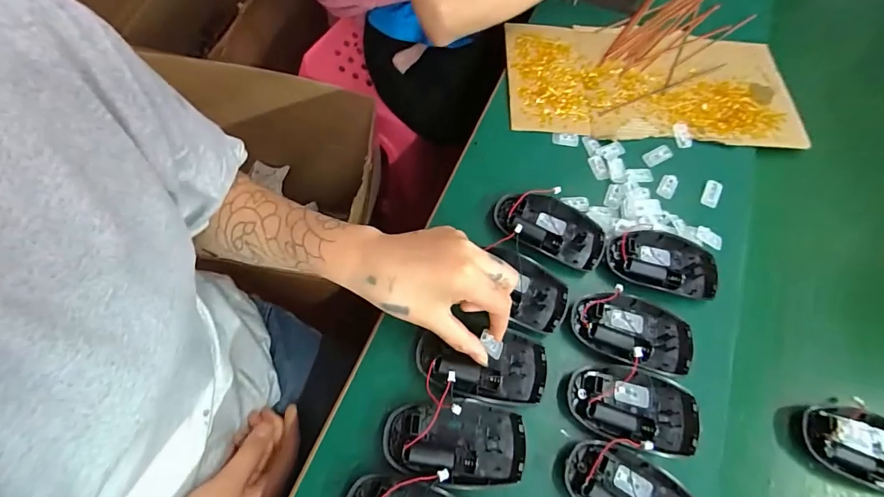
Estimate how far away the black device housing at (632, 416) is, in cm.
33.3
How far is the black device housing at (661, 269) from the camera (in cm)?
39.0
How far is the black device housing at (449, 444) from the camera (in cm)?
31.5
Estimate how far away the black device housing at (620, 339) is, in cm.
35.8
